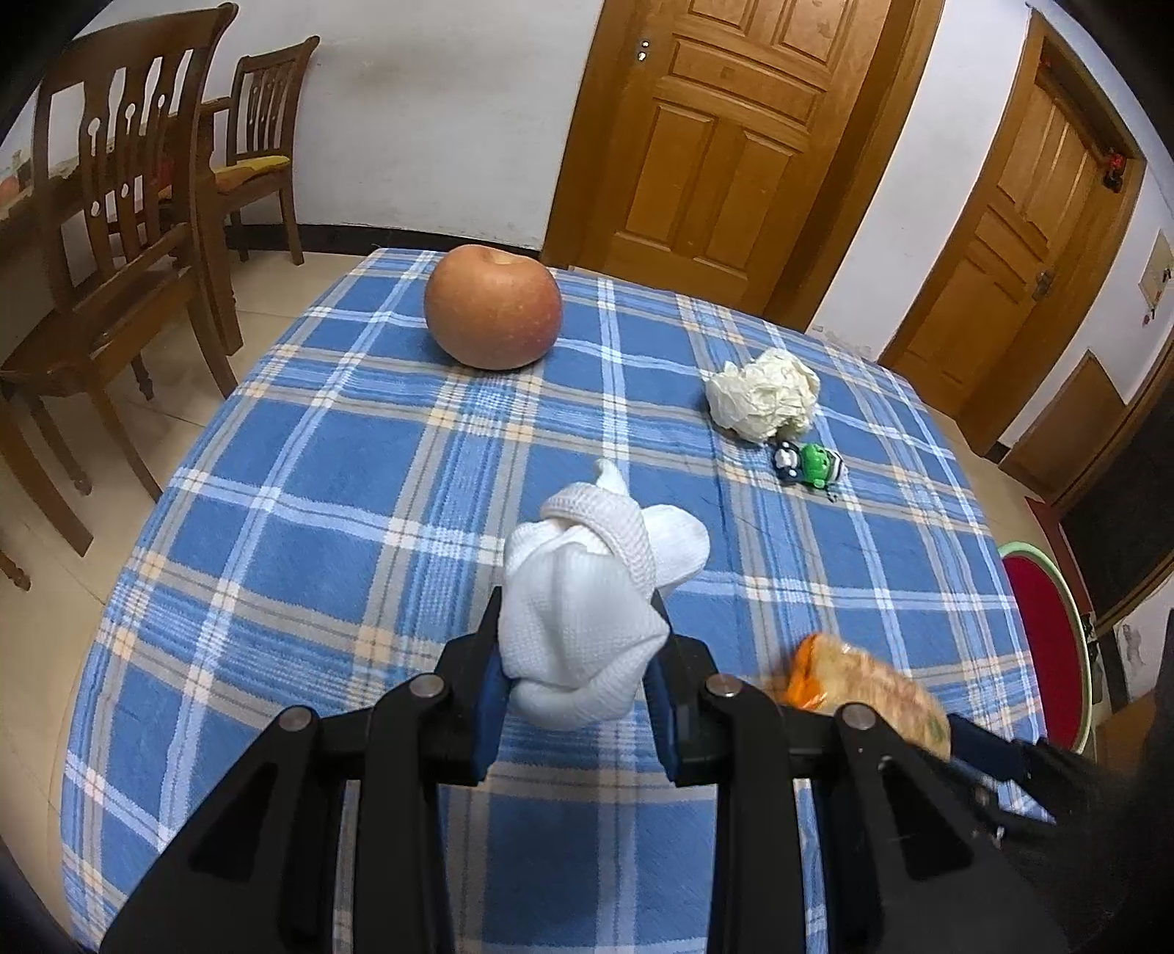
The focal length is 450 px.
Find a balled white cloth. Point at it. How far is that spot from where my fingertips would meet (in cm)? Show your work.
Where the fingertips would meet: pixel (580, 603), depth ≈ 13.1 cm
Balled white cloth: pixel (587, 601), depth ≈ 9.0 cm
Ahead = object depth - fingertip depth = 9.0 - 13.1 = -4.1 cm
Right of the fingertips ≈ 0.1 cm
Down from the fingertips ≈ -1.1 cm
Total distance = √(ahead² + right² + down²) = √((-4.1)² + 0.1² + (-1.1)²) = 4.2 cm
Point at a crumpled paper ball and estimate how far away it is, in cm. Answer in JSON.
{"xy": [763, 392], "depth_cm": 22.2}
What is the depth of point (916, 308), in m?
1.252
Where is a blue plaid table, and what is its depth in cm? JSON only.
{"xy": [308, 529], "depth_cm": 15.8}
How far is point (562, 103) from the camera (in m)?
0.989
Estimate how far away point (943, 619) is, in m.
0.195
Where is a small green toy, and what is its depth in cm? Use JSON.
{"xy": [807, 464], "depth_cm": 22.9}
